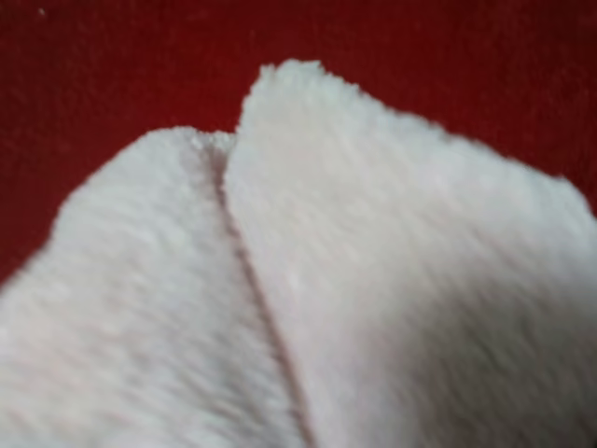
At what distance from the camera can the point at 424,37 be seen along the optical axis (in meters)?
0.15

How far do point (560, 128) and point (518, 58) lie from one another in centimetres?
2.3

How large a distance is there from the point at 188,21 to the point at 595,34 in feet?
0.36

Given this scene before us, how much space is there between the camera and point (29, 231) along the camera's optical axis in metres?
0.15

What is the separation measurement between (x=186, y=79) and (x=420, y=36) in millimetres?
63

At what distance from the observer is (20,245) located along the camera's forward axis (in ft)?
0.49

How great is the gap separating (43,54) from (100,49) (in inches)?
0.56

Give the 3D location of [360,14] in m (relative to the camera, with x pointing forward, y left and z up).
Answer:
(0.149, -0.017, 0.056)

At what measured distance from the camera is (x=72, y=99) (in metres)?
0.14

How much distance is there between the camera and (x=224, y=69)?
0.484 feet

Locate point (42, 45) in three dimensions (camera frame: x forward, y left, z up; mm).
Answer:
(143, 64, 46)

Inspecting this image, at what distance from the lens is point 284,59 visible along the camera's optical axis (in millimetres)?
149

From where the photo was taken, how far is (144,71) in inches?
5.74

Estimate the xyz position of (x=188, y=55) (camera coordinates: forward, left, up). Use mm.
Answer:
(146, 28, 44)

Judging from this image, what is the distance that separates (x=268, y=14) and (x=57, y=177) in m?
0.07

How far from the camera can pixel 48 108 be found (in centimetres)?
14.5

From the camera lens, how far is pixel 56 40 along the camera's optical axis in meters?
0.14
